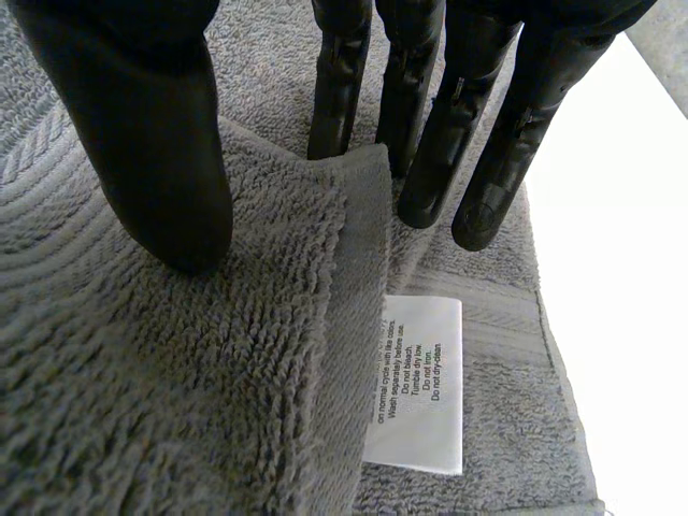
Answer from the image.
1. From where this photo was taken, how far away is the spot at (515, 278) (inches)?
7.5 inches.
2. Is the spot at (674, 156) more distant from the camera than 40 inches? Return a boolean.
False
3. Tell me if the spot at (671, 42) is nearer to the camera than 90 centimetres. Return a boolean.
True
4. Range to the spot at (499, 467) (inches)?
5.7 inches.
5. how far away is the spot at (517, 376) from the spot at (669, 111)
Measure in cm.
46.4 centimetres.
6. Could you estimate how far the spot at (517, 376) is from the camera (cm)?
16.6 centimetres.
